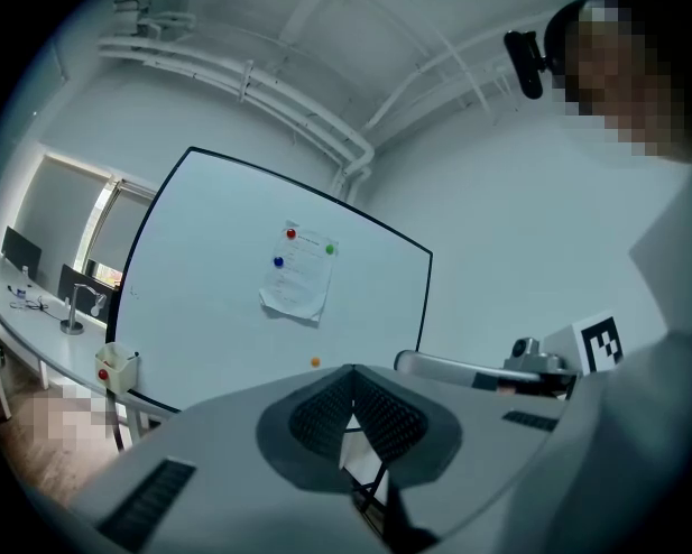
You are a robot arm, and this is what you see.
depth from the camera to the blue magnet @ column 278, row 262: 52 cm.
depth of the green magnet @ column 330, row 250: 60 cm.
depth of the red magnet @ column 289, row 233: 55 cm.
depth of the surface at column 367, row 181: 200 cm.
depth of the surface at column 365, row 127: 131 cm.
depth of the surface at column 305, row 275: 55 cm.
